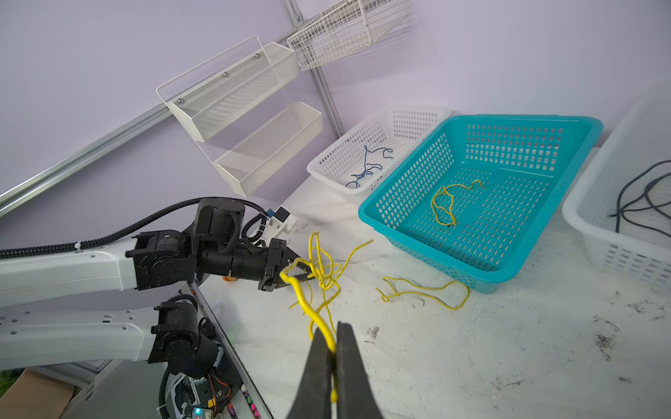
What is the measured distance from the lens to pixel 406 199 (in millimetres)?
515

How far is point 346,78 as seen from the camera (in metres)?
0.813

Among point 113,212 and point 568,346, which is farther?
point 113,212

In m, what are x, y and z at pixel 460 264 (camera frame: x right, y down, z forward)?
(0.166, 0.074, 0.303)

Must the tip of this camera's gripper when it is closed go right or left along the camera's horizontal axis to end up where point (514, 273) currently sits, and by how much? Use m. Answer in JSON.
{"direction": "right", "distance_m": 0.212}

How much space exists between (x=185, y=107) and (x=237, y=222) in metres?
0.410

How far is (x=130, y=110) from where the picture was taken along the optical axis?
0.552 meters

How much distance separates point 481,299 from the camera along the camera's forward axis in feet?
1.184

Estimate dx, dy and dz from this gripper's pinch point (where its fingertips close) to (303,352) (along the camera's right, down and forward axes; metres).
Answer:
(-0.048, 0.197, 0.322)

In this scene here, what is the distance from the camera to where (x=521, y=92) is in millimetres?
513

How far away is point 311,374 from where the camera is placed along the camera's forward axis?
0.225 ft

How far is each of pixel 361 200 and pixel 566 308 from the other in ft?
1.204

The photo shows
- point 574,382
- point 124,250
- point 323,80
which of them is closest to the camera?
point 574,382

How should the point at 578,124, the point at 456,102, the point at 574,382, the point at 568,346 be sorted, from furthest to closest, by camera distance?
1. the point at 456,102
2. the point at 578,124
3. the point at 568,346
4. the point at 574,382

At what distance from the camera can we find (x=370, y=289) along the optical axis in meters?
0.449

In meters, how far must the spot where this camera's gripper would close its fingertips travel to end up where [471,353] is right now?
0.328

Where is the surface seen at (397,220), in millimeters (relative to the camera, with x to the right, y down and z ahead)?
(142, 35, 508)

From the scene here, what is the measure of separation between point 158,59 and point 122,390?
717 mm

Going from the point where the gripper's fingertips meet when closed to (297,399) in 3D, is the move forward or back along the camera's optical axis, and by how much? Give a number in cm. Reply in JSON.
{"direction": "back", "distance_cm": 3.3}

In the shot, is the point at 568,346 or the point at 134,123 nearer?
the point at 568,346

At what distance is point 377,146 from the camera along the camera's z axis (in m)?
0.790

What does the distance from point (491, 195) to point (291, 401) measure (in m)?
0.509

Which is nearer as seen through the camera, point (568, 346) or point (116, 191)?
point (568, 346)

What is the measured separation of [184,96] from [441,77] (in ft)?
2.152

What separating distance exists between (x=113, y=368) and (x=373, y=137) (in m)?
0.917

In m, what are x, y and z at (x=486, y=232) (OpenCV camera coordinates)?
(0.285, 0.051, 0.432)

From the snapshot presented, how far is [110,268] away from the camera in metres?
0.317
